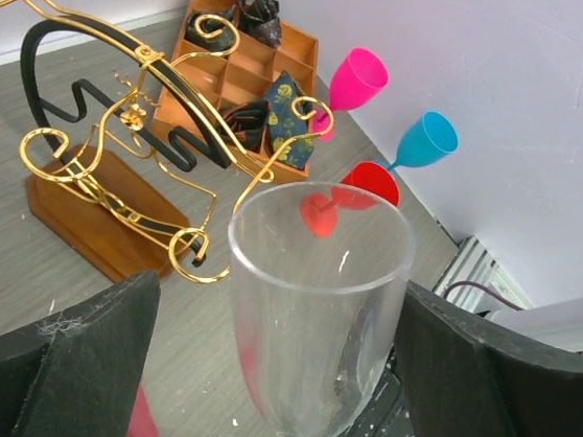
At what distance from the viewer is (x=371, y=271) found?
142 millimetres

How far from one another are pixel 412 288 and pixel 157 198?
506mm

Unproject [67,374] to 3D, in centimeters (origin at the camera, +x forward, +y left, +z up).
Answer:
(8.2, 4.7, -3.3)

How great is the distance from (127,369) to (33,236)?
0.467 metres

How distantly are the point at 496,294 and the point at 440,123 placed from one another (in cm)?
39.6

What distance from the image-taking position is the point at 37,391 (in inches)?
2.81

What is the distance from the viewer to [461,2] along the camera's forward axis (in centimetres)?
71.5

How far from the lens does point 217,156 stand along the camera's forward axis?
14.32 inches

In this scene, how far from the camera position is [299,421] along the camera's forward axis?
133 mm

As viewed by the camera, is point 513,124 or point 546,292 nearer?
point 513,124

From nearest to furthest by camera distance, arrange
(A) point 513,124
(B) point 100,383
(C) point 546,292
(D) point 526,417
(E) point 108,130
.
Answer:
(D) point 526,417 → (B) point 100,383 → (E) point 108,130 → (A) point 513,124 → (C) point 546,292

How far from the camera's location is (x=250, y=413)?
1.755ft

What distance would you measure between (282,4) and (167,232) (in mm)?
660

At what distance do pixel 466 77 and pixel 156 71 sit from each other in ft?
2.078

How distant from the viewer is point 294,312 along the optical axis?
0.346 ft

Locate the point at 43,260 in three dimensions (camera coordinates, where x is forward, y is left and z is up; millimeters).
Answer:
(489, 306, -52)

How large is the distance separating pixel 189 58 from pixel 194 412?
0.549 meters

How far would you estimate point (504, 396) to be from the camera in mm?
73

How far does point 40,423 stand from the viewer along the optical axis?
0.236ft

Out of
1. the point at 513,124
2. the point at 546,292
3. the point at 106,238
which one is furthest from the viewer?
the point at 546,292

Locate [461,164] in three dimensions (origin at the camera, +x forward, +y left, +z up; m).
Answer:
(0.858, -0.350, 0.111)

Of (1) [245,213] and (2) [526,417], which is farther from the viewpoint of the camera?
(1) [245,213]

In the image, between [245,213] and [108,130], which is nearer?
[245,213]
